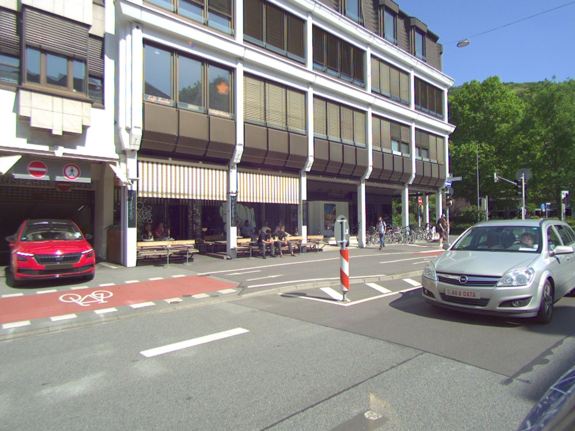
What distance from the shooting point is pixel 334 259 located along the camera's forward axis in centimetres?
1369

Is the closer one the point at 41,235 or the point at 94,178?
the point at 41,235

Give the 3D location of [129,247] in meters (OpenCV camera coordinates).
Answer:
(-5.18, 1.02, 11.52)

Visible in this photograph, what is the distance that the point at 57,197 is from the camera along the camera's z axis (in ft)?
46.6

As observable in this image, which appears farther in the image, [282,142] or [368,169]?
[368,169]

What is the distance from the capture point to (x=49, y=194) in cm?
1359

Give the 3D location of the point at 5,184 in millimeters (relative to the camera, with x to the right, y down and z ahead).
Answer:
(-9933, -1071, 12218)

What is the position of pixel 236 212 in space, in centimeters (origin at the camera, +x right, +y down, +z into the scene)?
(-252, -13, 1747)

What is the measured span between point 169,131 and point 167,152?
0.82 metres

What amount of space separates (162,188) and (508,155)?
84337 mm

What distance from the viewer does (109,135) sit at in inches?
447

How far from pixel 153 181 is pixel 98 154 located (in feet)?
6.13

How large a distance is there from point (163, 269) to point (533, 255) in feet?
31.0

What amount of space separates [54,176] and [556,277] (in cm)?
1247

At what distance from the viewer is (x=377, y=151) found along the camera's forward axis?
65.8 feet

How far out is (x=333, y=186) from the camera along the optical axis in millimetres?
22262

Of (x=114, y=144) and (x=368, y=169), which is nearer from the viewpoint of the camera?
(x=114, y=144)

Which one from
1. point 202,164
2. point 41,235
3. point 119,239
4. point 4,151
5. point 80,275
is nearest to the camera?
point 80,275

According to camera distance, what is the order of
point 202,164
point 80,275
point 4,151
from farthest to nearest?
point 202,164
point 4,151
point 80,275

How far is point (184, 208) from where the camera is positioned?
16.1 m

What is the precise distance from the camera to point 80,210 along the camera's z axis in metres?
16.2

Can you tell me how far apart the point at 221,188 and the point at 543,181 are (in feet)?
231

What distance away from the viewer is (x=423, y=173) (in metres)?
23.7
